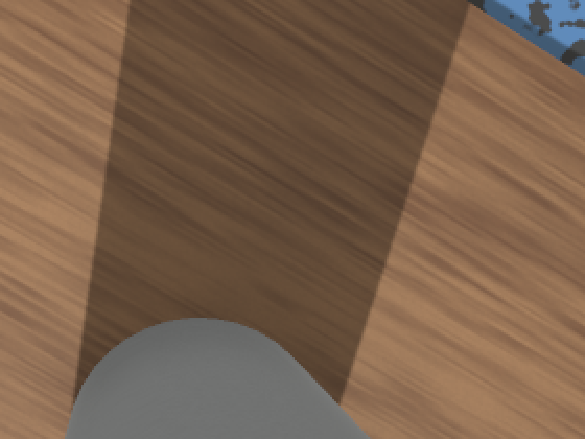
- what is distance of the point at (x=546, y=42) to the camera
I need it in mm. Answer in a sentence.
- The range from the camera to the point at (x=546, y=42) is 262 millimetres.
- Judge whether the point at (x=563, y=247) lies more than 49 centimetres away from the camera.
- no
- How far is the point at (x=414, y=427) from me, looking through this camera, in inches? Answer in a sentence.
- The point at (x=414, y=427) sits 10.7 inches from the camera.
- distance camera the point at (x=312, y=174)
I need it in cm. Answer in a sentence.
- From where the picture was taken, the point at (x=312, y=174) is about 25.8 centimetres away.
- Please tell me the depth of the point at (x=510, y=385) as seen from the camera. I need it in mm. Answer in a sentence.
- The point at (x=510, y=385) sits 273 millimetres from the camera.
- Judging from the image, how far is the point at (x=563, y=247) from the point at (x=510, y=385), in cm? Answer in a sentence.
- As the crow flies, the point at (x=563, y=247) to the point at (x=510, y=385) is 2.9 centimetres.
